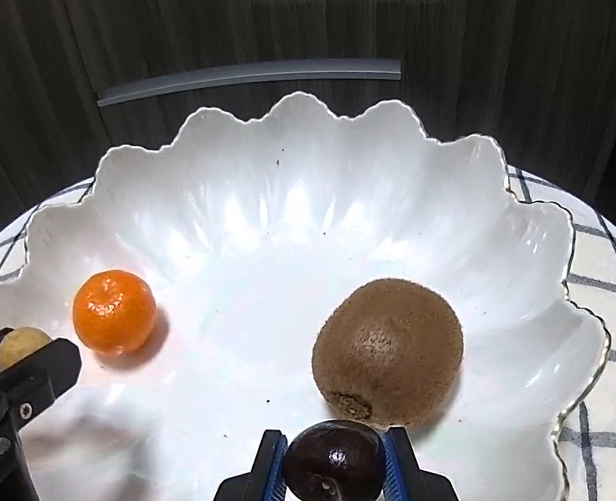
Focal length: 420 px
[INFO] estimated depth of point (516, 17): 21.4 inches
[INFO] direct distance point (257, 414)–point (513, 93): 27.3 inches
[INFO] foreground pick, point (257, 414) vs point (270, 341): point (257, 414)
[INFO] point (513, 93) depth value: 25.2 inches
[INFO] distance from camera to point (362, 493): 3.7 inches
